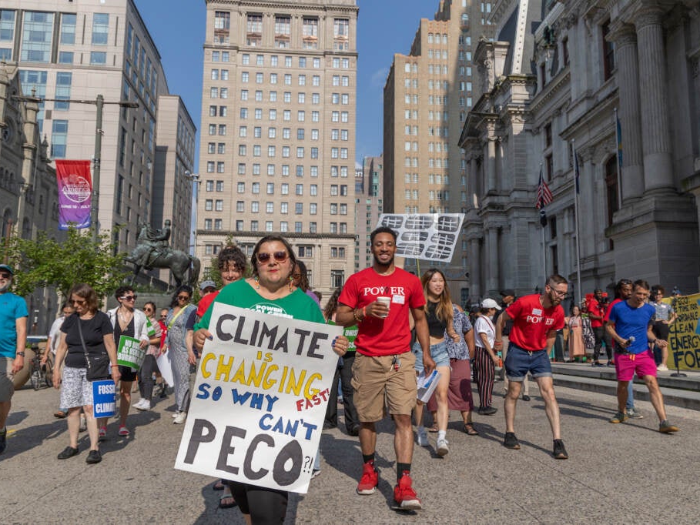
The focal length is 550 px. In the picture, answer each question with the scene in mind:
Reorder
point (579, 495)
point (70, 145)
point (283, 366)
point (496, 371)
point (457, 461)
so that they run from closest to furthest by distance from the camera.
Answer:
point (283, 366) < point (579, 495) < point (457, 461) < point (496, 371) < point (70, 145)

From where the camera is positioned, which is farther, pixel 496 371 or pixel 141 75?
pixel 141 75

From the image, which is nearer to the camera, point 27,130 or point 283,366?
point 283,366

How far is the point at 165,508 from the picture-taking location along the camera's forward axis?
14.6ft

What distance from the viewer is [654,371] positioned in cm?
770

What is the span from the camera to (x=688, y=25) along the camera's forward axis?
21215 mm

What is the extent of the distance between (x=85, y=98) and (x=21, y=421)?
6806cm

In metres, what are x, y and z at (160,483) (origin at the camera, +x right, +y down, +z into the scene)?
(-1.79, 2.09, 5.26)

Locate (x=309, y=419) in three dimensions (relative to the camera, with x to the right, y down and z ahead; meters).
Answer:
(-0.25, 0.96, 3.39)

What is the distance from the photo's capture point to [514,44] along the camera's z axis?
49.9 m

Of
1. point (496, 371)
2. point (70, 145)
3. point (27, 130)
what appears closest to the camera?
point (496, 371)

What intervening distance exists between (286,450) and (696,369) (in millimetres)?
10940

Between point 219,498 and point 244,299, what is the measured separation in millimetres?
2277

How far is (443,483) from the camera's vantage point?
5.12 meters

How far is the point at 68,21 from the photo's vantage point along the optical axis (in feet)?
228

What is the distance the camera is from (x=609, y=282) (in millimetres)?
30128

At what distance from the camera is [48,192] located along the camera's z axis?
182 ft

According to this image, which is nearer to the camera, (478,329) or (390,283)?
(390,283)

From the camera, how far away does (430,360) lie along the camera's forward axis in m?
5.26

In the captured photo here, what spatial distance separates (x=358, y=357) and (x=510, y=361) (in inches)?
103

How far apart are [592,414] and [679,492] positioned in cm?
465

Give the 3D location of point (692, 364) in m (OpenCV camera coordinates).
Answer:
(7.10, 2.12, 11.42)

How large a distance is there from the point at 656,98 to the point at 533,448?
62.3 feet
